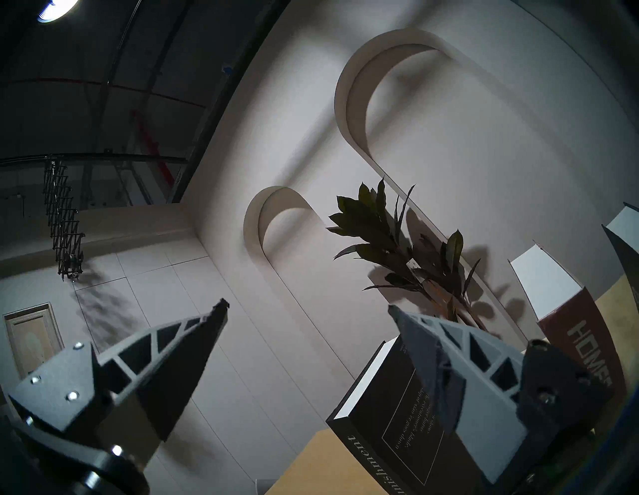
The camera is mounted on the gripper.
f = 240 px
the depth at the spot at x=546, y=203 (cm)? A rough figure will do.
112 centimetres.

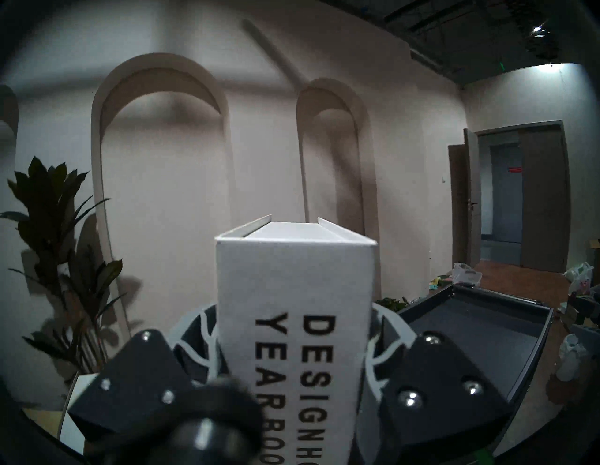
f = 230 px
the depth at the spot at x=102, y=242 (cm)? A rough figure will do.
113 centimetres.

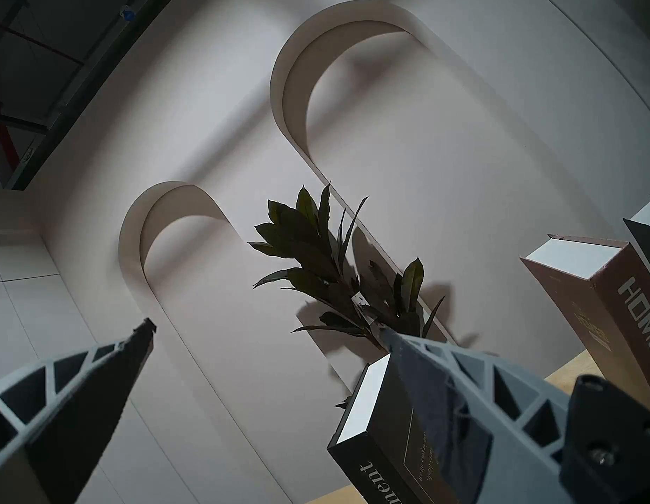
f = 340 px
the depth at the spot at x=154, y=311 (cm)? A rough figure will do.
194 centimetres.

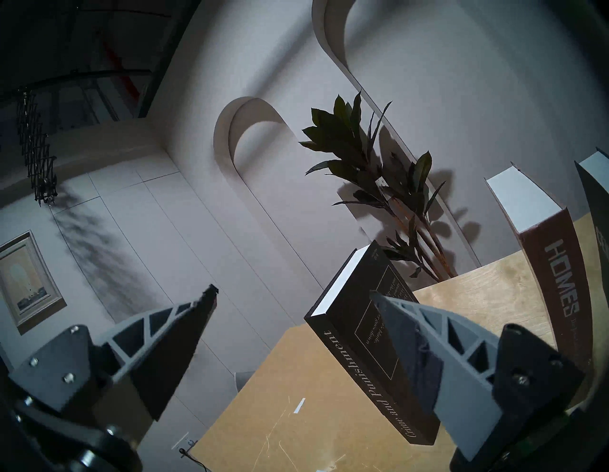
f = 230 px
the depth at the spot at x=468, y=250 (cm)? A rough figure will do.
134 centimetres.

